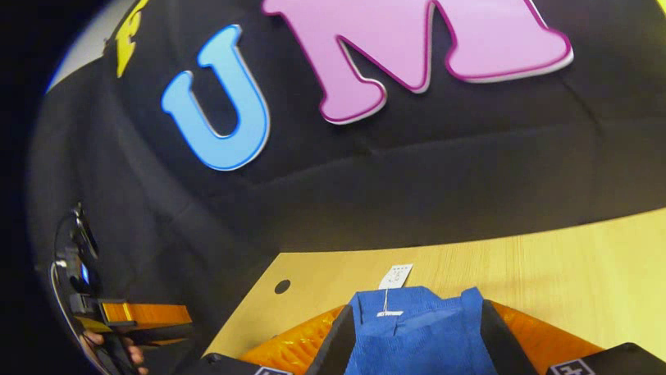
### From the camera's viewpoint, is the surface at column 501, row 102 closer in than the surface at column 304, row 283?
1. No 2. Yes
2. Yes

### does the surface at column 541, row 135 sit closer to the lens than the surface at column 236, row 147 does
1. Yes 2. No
1. Yes

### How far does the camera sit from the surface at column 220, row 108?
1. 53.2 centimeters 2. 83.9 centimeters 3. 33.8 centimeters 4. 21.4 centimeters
1. 53.2 centimeters

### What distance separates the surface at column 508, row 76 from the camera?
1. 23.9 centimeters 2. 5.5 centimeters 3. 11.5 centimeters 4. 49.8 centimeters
1. 23.9 centimeters

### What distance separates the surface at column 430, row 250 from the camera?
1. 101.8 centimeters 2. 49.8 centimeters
2. 49.8 centimeters

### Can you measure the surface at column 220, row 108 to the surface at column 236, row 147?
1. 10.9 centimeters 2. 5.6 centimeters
1. 10.9 centimeters

